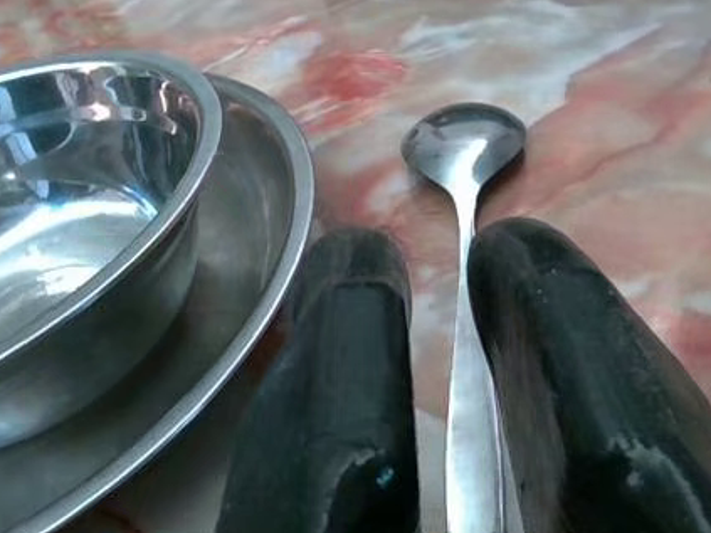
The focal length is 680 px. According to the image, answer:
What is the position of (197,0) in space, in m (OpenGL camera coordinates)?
(-0.100, 0.169, -0.445)

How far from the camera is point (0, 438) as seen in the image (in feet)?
0.51

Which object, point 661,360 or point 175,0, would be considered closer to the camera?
point 661,360

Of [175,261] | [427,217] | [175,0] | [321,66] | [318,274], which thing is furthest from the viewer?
[175,0]

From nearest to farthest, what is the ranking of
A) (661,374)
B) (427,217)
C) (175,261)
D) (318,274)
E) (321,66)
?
1. (661,374)
2. (318,274)
3. (175,261)
4. (427,217)
5. (321,66)

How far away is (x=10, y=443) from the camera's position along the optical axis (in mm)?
158

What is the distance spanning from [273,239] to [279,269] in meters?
0.02

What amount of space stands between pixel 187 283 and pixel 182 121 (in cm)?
4.7

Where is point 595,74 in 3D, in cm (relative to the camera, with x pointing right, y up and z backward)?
(8.9, 7.0, -24.7)

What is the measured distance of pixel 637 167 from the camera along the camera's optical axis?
0.20 m

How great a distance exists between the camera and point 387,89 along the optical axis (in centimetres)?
28.0

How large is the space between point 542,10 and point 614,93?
0.282 ft

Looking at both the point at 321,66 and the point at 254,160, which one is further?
the point at 321,66

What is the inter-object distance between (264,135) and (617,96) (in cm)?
12.1

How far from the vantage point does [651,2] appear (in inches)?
11.09

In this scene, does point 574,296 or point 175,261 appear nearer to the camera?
point 574,296

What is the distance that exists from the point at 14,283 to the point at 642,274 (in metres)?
0.18

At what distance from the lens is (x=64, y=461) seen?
0.15 meters

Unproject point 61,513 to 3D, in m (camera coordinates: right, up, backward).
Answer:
(-0.052, -0.044, -0.124)

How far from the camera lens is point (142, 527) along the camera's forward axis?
14.9 cm

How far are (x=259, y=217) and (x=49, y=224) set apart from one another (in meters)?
0.07

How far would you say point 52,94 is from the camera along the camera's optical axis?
0.694 feet

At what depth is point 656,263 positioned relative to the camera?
17.0cm
